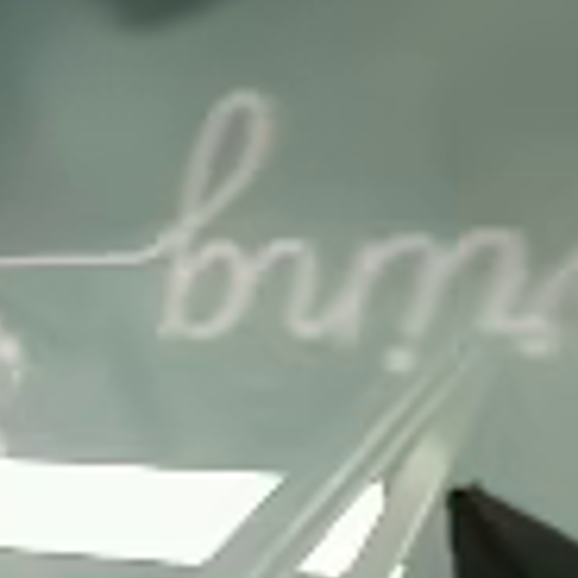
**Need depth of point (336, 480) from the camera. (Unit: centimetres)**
22.9cm

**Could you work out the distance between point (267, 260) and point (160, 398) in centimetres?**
3.7cm

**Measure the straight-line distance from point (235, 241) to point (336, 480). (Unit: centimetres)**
4.2cm

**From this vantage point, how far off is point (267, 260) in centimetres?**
21.7cm

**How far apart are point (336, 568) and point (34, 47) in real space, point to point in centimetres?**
9.7cm

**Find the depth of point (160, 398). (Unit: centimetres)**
24.0cm

